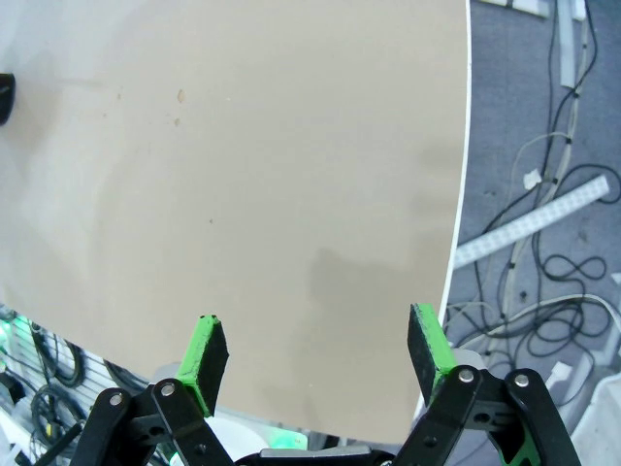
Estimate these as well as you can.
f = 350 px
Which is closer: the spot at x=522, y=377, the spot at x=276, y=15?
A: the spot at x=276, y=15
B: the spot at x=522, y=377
B
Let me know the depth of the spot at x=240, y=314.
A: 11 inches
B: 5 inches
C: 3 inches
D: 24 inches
A
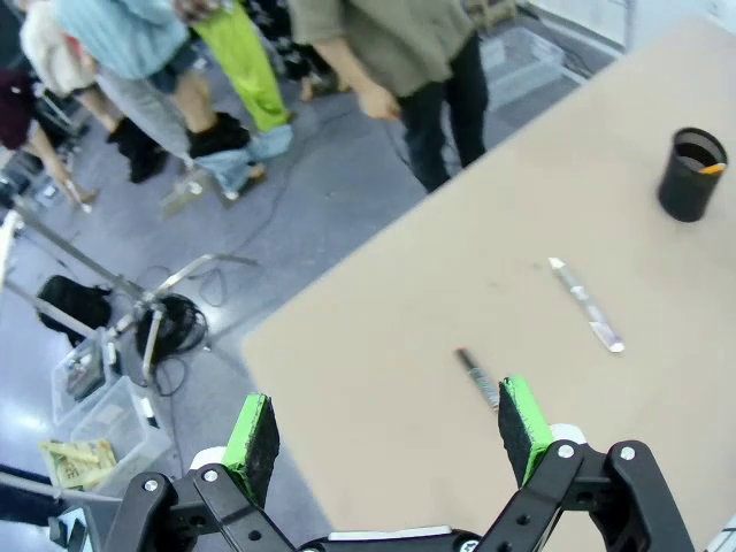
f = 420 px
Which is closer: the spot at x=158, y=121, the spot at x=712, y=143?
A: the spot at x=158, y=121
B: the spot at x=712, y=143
B
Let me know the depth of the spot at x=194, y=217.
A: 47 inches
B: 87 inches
B
